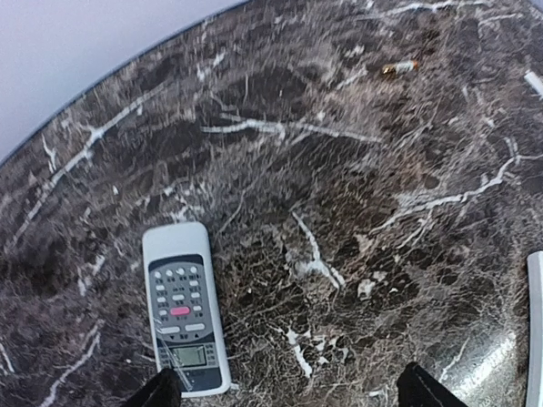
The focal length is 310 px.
Operator: Is the white remote near [183, 302] on the gripper's line, within 5 centimetres?
Robot: Nope.
Operator: How much more forward travel do the fingers need to be level with the white remote near [183, 302] (centimeters)?
Robot: The white remote near [183, 302]: 11 centimetres.
